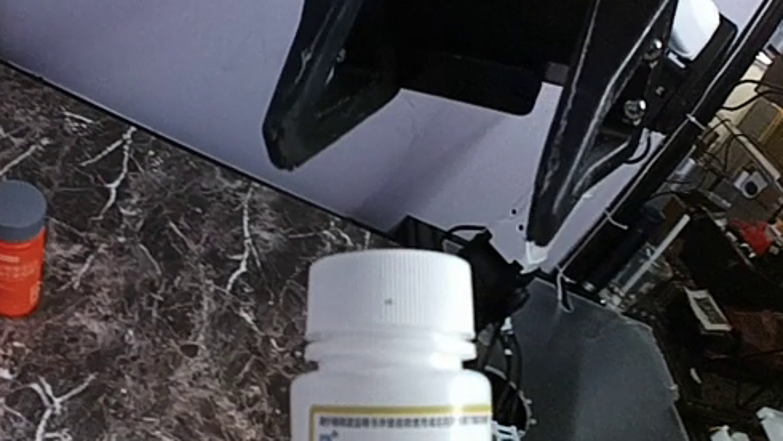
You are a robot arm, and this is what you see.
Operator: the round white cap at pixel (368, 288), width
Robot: ~12 millimeters.
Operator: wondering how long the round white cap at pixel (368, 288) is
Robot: ~27 millimeters.
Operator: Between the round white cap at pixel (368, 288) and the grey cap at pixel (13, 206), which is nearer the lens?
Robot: The round white cap.
